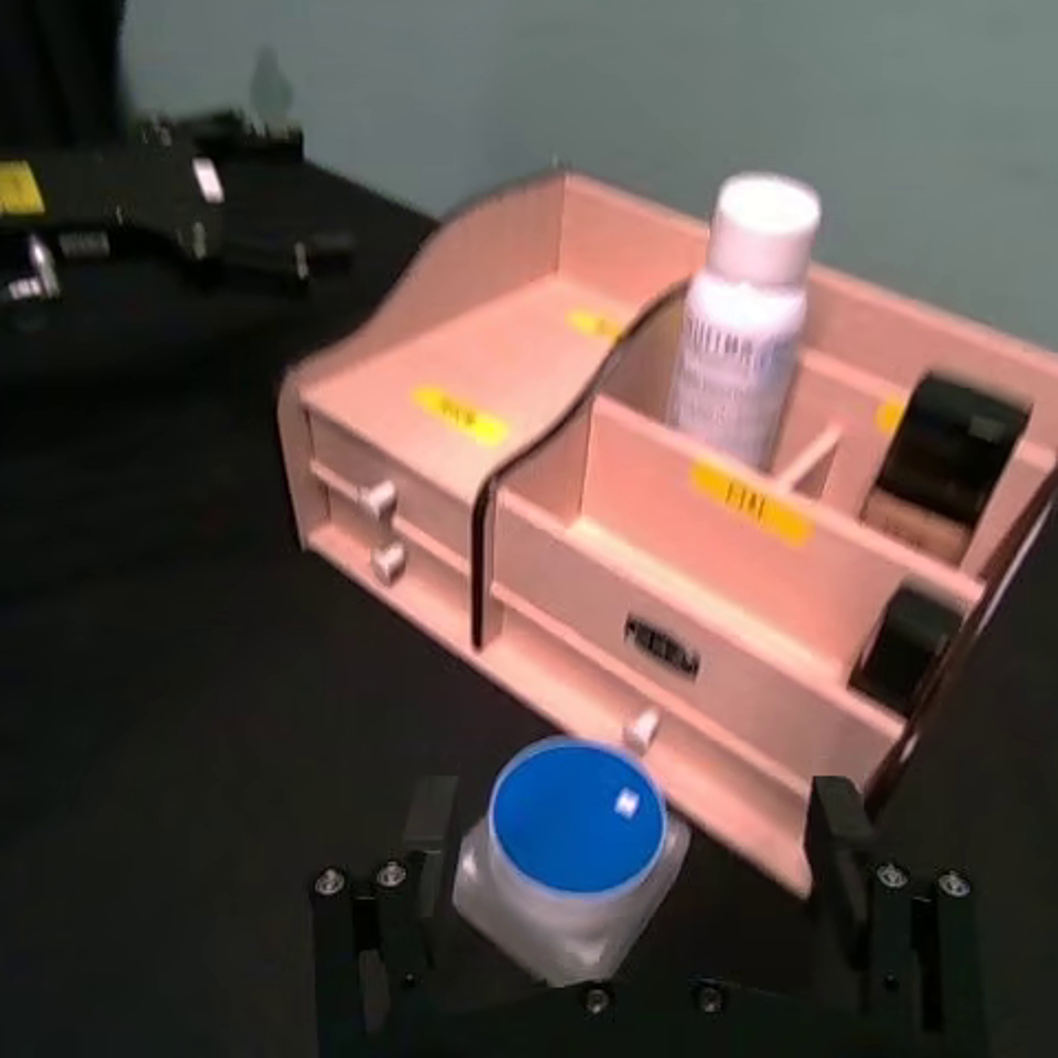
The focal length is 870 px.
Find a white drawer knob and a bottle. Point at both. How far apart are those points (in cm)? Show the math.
White drawer knob: pixel (386, 560), depth ≈ 37.6 cm
Bottle: pixel (743, 314), depth ≈ 29.5 cm
Gap across the image ≈ 16.5 cm
Depth gap = 37.6 − 29.5 = 8.1 cm
Total distance = √(gap across the image² + depth gap²) = √(16.5² + 8.1²) = 18.4 cm
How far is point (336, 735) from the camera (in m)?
0.336
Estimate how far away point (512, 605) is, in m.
0.340
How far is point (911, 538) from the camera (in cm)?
31.1
